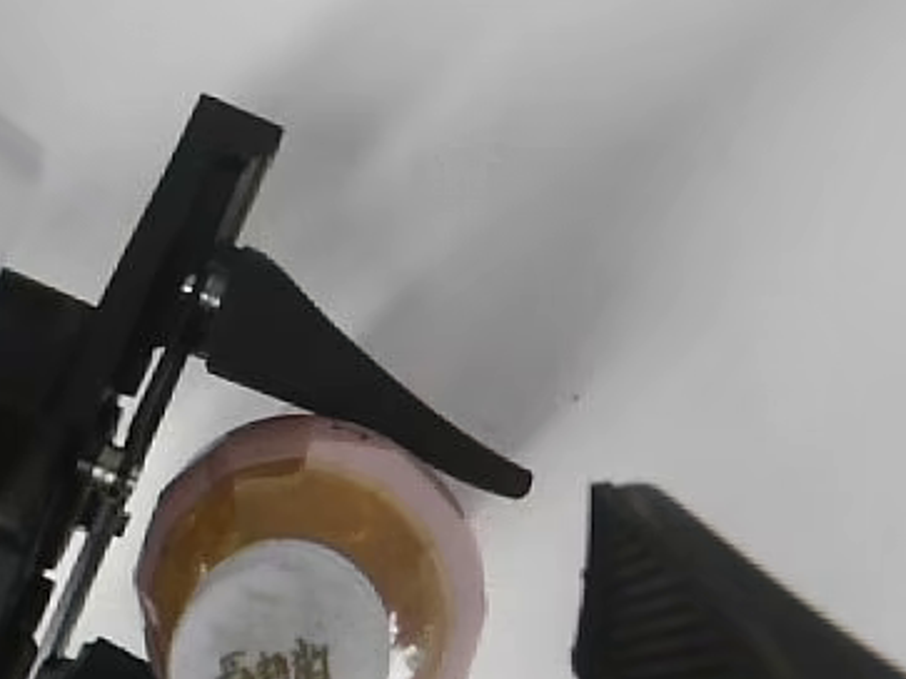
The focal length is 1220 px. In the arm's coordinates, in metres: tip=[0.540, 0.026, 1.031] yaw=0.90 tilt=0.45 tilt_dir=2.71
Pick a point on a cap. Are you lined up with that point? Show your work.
Cap: at (280, 657)
Going straight down, the gripper lands at: (316, 484)
Offset right in the image ≈ -0.002 m
Offset up in the image ≈ -0.018 m
Image right, in the arm's axes = (cos(yaw), sin(yaw)) = (cos(0.90), sin(0.90)) = (0.622, 0.783)
Image up, in the arm's axes = (-sin(yaw), cos(yaw)) = (-0.783, 0.622)
Move = offset right × image right + offset up × image up = -0.002 × (0.622, 0.783) + (-0.018) × (-0.783, 0.622) = (0.013, -0.013) m
Target = tip + move = (0.540, 0.026) + (0.013, -0.013) = (0.553, 0.013) m
Distance to move = √(0.013² + (-0.013)²) = 0.018 m
Lined up (within 0.02 m)? 0.018 < 0.02, so yes
